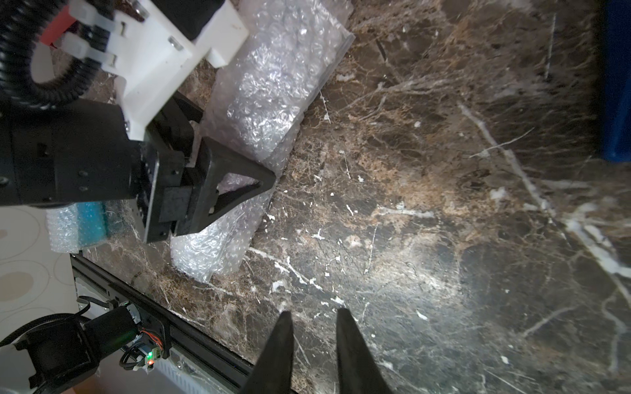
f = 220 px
<question>remaining end effector advance to the bubble-wrap roll at pixel column 266, row 88? Answer in a sentence.</question>
<answer>Looking down the gripper's axis, the fingertips are behind the bubble-wrap roll at pixel column 266, row 88 by 4.8 inches.</answer>
<question>Side offset from my fingertips to the bubble-wrap roll at pixel column 266, row 88? Answer in a sentence.</question>
<answer>Taken left-right from the claw, the bubble-wrap roll at pixel column 266, row 88 is located 1.5 inches to the left.</answer>
